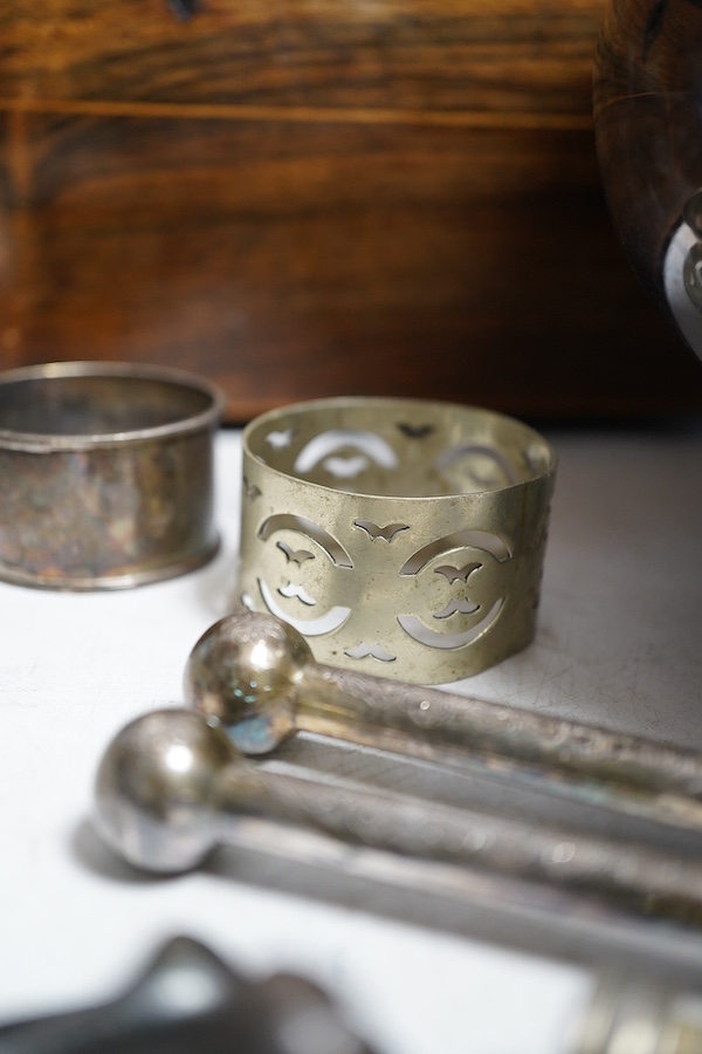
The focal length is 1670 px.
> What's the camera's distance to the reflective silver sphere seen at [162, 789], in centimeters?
19.2 cm
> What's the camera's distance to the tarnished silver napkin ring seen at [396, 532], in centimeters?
23.3 cm
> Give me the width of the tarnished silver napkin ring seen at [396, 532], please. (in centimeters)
4.5 cm
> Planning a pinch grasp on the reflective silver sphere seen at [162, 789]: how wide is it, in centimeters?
1.9 cm
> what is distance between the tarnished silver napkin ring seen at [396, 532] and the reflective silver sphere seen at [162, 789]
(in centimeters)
5.8 cm
